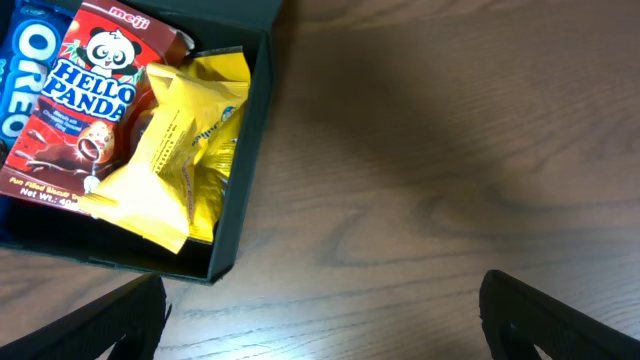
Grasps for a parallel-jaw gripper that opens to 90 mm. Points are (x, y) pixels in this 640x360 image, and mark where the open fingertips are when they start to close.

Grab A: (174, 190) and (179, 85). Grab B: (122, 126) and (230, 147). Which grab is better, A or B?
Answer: B

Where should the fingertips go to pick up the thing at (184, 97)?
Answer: [[133, 134], [205, 159]]

